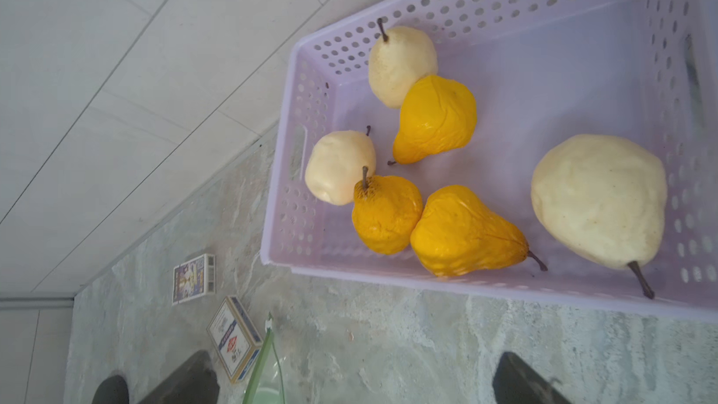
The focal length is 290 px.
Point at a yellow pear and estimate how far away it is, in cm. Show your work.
Pixel: (439, 104)
Endpoints: (400, 115), (473, 131)
Size in pixels = √((473 − 400)² + (131 − 115)²) = 75 px
Physical size ≈ 6.6 cm
Distance from the camera = focal length × physical size ÷ size in pixels = 290 × 6.6 ÷ 75 = 25.5 cm
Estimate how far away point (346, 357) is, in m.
0.32
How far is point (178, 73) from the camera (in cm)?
38.6
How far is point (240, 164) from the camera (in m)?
0.50
